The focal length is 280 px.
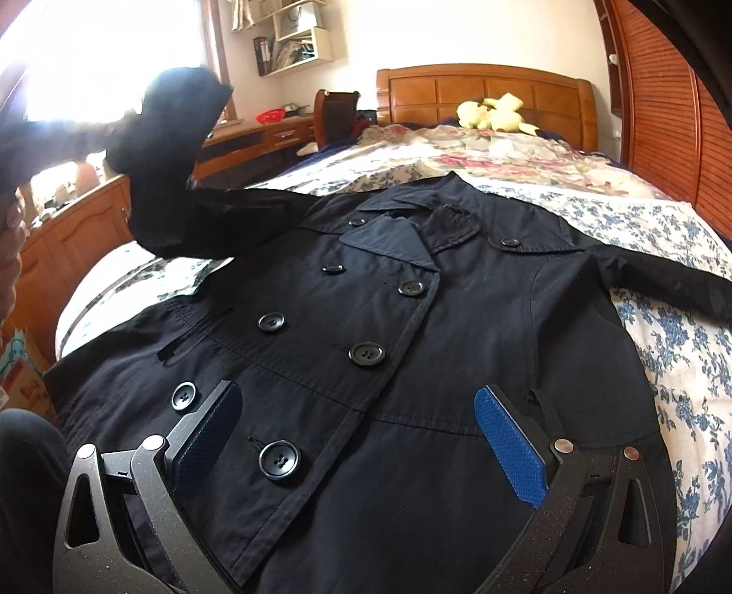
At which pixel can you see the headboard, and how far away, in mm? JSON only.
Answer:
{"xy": [485, 87], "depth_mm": 1212}

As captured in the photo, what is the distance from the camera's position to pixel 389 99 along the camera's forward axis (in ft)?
4.993

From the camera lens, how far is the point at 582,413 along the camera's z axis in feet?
0.391

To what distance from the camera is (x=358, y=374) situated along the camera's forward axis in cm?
17.3

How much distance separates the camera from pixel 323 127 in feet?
3.831

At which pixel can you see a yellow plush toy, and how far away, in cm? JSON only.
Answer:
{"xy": [492, 112], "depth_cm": 117.3}

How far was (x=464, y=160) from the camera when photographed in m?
0.852

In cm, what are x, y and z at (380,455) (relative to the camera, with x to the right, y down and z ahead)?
(1.1, 7.5, 12.3)

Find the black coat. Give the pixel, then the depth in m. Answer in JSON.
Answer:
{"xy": [412, 343], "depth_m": 0.197}

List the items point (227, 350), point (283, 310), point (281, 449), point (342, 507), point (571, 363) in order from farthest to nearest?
1. point (283, 310)
2. point (227, 350)
3. point (571, 363)
4. point (281, 449)
5. point (342, 507)

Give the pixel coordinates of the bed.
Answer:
(664, 229)

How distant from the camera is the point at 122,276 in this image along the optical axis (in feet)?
1.363

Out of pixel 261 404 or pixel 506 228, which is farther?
pixel 506 228

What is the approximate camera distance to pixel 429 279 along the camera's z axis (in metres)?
0.263

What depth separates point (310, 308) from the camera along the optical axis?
24.5 cm

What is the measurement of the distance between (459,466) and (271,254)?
12.65 inches

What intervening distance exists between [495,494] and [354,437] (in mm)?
77

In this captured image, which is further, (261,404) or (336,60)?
(336,60)

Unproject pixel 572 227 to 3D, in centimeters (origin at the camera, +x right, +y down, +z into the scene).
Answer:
(30.2, -10.6, 30.2)

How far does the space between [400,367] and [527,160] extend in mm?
1124

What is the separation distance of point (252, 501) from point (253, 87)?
7.818 ft
